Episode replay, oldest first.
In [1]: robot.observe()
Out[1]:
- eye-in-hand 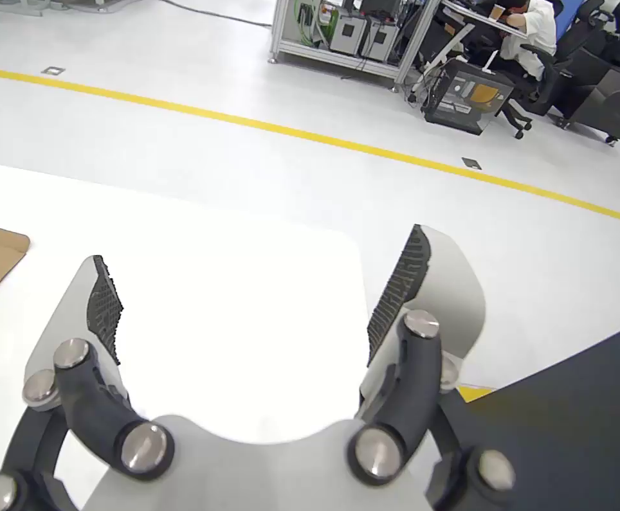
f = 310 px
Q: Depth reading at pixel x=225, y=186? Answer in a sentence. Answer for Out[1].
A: Pixel x=225, y=186 sits about 145cm away.
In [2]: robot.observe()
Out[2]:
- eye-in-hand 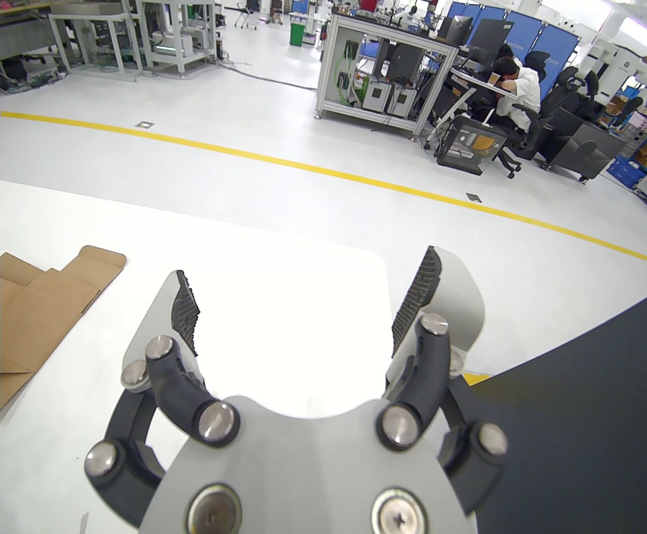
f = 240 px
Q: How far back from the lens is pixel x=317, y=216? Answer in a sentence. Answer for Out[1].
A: It's about 147cm away.
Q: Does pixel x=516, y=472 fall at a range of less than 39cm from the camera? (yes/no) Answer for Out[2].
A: no
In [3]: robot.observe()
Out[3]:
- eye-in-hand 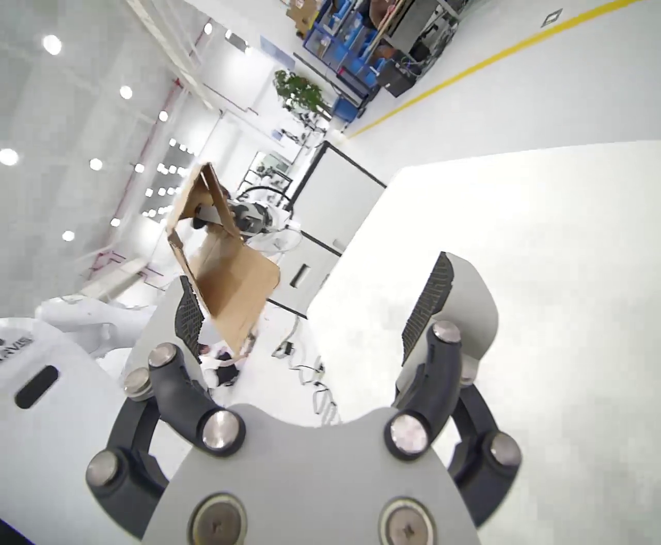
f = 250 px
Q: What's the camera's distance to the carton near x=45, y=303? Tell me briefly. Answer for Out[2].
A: Estimated at 30cm.
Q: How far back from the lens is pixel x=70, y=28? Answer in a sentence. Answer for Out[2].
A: Its depth is about 287cm.
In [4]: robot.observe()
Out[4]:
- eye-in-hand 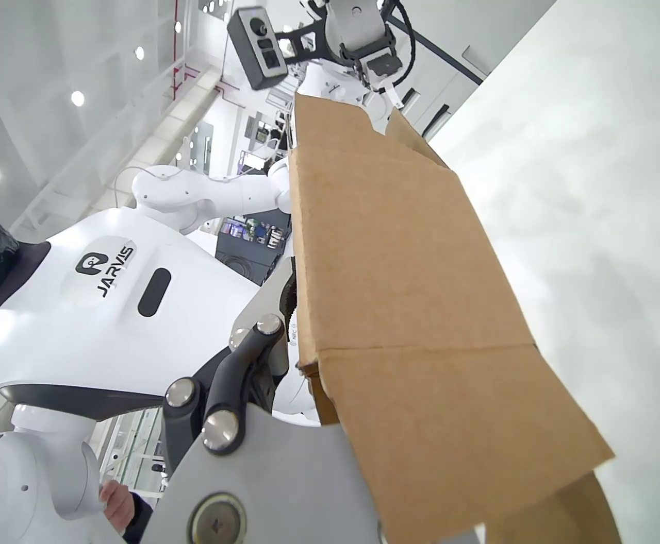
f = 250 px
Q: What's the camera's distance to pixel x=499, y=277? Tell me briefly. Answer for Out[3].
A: Somewhere near 34cm.
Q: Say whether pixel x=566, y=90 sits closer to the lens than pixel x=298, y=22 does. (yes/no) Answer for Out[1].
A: no
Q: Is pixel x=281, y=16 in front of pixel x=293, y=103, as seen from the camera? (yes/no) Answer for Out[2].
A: no
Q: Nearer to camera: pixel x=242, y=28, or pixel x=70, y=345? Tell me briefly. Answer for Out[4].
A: Pixel x=242, y=28.
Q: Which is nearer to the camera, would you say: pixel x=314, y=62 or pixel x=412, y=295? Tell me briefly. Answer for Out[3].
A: Pixel x=412, y=295, by the look of it.
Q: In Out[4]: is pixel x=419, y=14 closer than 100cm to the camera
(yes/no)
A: yes
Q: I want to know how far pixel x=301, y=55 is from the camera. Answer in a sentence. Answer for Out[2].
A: That's 484cm.
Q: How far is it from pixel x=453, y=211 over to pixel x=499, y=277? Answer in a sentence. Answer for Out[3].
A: They're about 20cm apart.
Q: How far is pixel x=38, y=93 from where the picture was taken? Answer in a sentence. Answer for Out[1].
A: It's about 158cm away.
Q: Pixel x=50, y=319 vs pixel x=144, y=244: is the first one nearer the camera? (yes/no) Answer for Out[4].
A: yes
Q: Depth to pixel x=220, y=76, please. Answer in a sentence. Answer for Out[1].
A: That's 220cm.
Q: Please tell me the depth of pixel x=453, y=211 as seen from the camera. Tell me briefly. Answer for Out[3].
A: Depth: 49cm.
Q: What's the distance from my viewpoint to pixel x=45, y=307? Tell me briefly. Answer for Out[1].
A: Estimated at 28cm.
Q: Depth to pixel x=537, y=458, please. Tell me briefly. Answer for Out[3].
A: Looks like 21cm.
